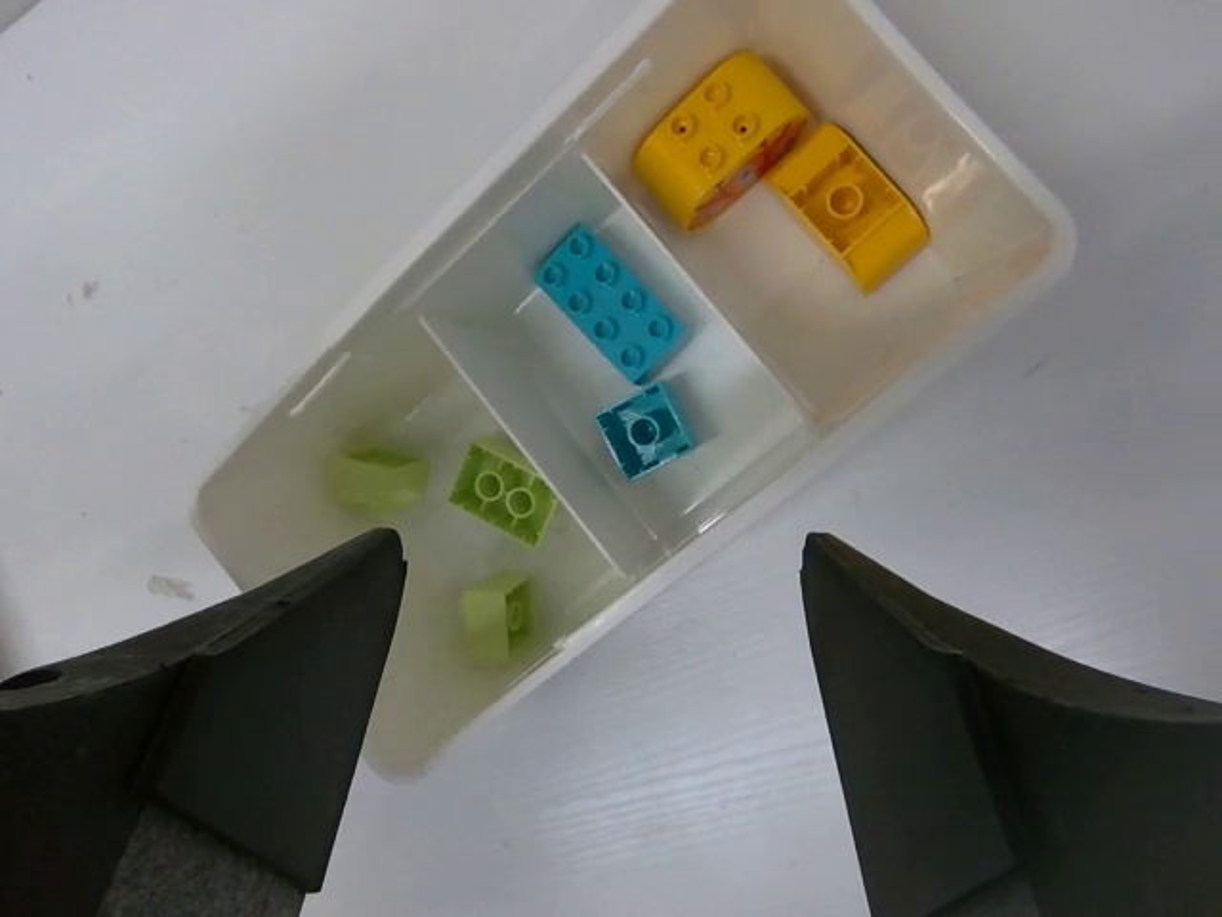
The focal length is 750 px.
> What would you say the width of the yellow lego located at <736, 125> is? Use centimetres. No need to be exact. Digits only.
6
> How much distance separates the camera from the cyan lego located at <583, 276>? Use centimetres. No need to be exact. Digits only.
31
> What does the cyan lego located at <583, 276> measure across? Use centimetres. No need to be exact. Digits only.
3
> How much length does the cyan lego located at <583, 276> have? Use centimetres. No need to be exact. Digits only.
6
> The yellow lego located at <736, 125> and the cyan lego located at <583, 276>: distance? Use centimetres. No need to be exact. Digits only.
8
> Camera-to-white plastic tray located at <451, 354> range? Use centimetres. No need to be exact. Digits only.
28
